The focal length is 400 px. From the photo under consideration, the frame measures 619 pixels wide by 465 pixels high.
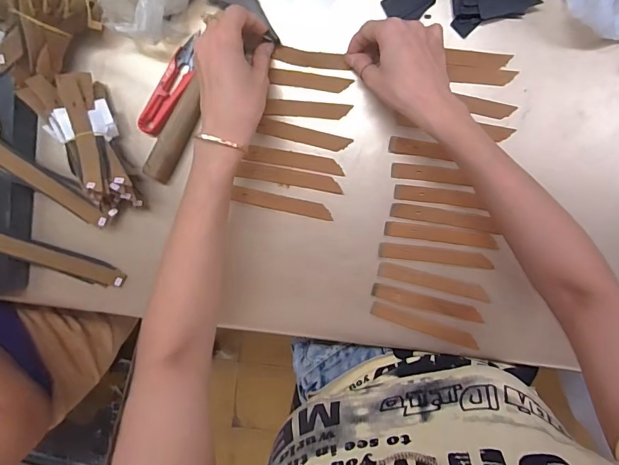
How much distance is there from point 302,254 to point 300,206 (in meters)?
0.05

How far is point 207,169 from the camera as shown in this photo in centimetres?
37.4

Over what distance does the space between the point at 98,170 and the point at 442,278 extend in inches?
14.51

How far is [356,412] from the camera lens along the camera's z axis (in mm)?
298

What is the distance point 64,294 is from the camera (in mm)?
497

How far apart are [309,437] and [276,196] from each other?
9.72 inches

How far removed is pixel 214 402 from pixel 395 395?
1050mm

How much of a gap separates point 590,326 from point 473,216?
158 mm

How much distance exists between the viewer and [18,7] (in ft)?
1.36

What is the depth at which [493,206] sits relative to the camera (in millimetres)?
350

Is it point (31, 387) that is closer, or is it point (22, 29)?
point (22, 29)

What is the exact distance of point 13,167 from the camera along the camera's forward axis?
46.2cm

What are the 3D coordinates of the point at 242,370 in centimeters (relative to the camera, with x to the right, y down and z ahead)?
(-18.4, 39.8, 123.9)

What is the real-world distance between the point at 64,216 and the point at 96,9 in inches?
8.61

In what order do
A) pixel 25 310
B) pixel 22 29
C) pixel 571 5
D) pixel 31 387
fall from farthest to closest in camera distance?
pixel 25 310 > pixel 31 387 > pixel 22 29 > pixel 571 5

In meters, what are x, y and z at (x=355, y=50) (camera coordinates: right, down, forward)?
(0.049, -0.190, 0.409)

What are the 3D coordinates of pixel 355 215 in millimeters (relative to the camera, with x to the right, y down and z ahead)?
(53, -19, 444)

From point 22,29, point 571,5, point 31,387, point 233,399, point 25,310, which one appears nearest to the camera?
point 571,5

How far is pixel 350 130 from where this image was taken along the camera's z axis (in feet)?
1.43

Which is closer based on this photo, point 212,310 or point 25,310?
point 212,310

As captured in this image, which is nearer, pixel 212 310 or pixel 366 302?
pixel 212 310

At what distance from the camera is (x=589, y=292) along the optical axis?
0.992 ft

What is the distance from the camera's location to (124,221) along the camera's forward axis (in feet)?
1.58
